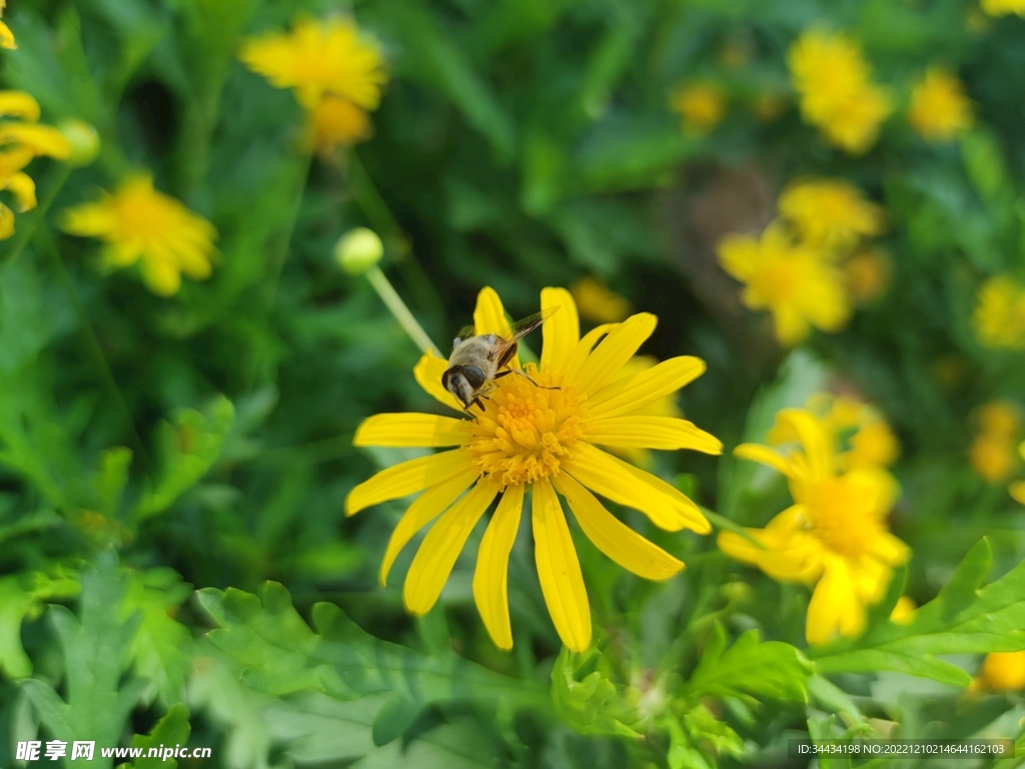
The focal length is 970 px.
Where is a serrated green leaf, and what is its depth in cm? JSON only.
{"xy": [345, 656], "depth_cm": 12.2}
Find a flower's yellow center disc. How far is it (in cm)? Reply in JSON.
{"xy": [526, 428], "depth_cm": 11.9}
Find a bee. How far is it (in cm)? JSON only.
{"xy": [486, 358], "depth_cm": 12.4}
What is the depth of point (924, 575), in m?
0.18
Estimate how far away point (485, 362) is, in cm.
12.3
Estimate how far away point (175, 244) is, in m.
0.17
